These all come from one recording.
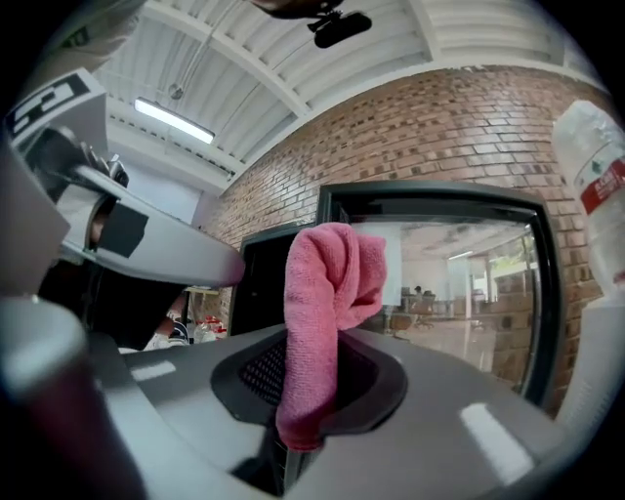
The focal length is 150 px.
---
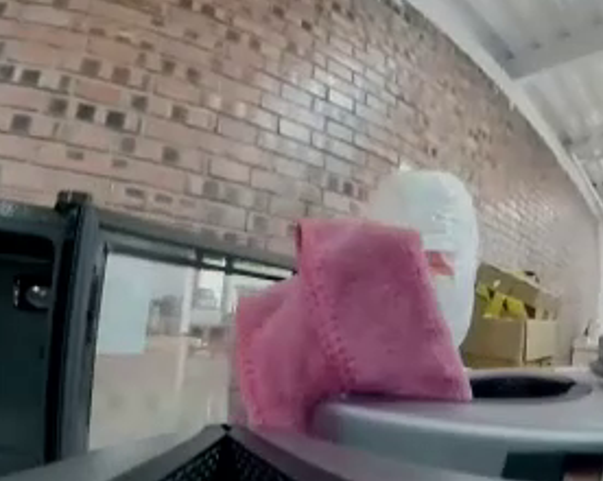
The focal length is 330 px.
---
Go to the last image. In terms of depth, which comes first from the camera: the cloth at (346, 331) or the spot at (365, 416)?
the spot at (365, 416)
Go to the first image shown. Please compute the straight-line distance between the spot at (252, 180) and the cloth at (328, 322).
191.0 centimeters
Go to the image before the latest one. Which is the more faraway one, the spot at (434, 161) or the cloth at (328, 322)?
the spot at (434, 161)
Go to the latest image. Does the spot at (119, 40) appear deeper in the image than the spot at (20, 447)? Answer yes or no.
yes
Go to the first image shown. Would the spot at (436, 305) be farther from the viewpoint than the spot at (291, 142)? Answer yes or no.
no
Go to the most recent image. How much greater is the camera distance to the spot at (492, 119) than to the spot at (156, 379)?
157.7 centimeters
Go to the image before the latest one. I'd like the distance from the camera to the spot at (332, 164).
82.3 centimeters
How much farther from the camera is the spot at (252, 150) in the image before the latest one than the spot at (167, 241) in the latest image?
170.9 centimeters
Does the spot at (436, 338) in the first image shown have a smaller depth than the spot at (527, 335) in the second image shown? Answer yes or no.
yes
